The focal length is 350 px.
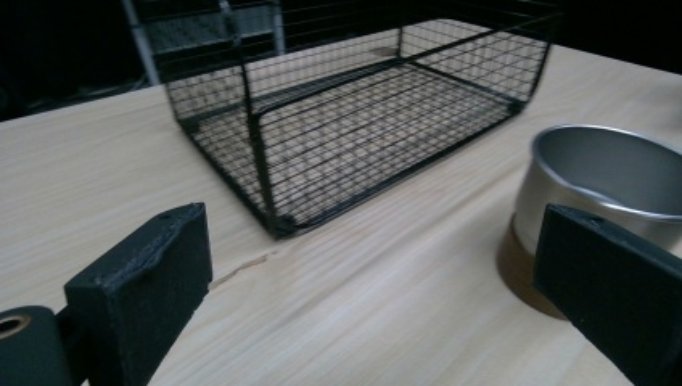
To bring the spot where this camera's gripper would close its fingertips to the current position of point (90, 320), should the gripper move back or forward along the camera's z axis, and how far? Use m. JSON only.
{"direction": "back", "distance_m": 0.060}

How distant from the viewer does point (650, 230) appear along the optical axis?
0.140m

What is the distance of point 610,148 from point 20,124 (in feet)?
1.742

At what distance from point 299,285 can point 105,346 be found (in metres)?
0.164

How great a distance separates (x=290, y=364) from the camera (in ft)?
0.586

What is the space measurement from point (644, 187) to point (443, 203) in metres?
0.121

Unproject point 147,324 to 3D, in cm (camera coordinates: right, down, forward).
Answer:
(-3.5, 2.3, 6.2)

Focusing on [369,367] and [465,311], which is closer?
[369,367]

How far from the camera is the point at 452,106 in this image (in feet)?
1.308

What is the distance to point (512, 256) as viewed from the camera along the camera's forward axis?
20.3 centimetres

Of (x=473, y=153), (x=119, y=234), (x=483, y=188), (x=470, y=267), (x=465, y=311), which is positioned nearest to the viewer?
(x=465, y=311)

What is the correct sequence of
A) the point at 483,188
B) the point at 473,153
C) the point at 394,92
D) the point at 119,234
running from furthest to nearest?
1. the point at 394,92
2. the point at 473,153
3. the point at 483,188
4. the point at 119,234

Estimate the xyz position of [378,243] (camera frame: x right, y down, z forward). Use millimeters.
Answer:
(26, 35, 242)

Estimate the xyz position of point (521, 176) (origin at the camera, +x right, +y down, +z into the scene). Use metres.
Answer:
(0.157, -0.015, 0.302)

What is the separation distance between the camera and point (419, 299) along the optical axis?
8.16 inches

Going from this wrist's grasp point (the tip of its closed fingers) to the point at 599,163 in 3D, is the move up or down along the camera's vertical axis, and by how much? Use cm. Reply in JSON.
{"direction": "up", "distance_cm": 2.5}

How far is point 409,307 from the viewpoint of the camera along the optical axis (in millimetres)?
203

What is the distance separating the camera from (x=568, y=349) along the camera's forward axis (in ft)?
0.599

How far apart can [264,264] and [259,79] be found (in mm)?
318

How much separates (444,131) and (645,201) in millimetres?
192

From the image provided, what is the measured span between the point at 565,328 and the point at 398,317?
92 mm

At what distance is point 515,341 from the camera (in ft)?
0.611

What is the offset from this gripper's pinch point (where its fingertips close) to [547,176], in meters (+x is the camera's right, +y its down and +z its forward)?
(0.086, -0.015, 0.047)

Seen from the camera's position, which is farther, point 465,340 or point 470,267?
point 470,267

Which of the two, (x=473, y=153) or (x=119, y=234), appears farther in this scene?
(x=473, y=153)

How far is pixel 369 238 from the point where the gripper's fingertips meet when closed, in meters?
0.135

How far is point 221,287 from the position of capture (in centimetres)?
21.5
